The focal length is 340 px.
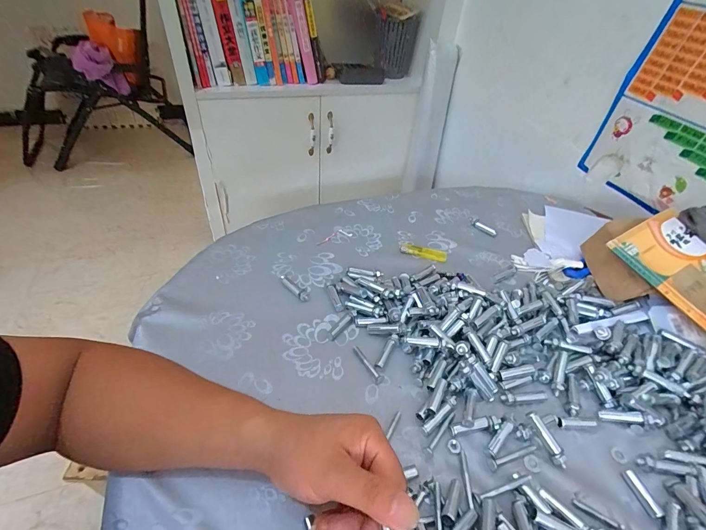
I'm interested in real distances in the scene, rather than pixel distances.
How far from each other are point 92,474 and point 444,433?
766mm

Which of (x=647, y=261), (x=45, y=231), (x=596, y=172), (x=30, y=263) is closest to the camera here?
(x=647, y=261)

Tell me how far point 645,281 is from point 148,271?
1.62 metres

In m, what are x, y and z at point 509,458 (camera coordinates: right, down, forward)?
(0.158, 0.195, 0.347)

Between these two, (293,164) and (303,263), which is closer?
(303,263)

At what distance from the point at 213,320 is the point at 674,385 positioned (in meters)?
0.56

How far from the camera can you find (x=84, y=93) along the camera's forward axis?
171.5 cm

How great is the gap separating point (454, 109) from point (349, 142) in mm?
383

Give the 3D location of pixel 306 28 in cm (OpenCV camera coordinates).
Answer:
(-13.1, -66.8, 97.4)

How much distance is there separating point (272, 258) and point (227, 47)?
71.9 centimetres

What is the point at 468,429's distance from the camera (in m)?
0.36

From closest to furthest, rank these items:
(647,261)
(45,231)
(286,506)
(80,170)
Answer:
(286,506), (647,261), (45,231), (80,170)

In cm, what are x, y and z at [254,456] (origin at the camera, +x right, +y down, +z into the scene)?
(-7.9, 15.4, 27.6)

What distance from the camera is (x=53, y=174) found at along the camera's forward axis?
1.97m

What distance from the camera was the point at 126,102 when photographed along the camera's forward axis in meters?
1.85

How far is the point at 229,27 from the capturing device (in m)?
0.88

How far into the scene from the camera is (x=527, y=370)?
40.6 centimetres

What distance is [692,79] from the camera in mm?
567

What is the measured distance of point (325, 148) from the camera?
1.18 m

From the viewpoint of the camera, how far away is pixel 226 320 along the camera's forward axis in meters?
0.44

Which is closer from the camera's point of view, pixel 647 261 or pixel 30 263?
pixel 647 261

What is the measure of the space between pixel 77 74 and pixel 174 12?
4.102 feet

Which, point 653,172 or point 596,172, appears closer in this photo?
point 653,172
